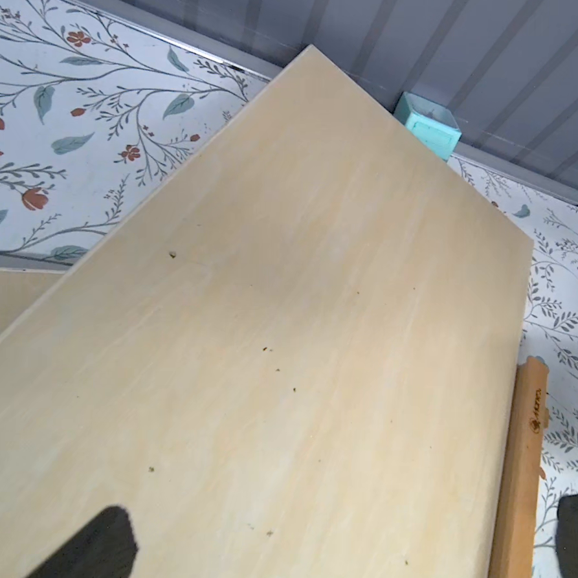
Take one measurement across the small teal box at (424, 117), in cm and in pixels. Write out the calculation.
Actual span ~ 7.2 cm
Opposite edges: (401, 97), (456, 144)
Apparent span = sqrt((456 - 401)**2 + (144 - 97)**2) = 72 px
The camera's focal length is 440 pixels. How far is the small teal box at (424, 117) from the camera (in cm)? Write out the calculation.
Distance from the camera = focal length * actual span / apparent span = 440 * 7.2 / 72 = 44.0 cm
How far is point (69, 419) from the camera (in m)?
0.19
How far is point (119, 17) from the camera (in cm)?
38.5
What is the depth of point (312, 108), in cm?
36.0
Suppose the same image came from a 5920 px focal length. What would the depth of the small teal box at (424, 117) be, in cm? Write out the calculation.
Distance from the camera = focal length * actual span / apparent span = 5920 * 7.2 / 72 = 592.0 cm
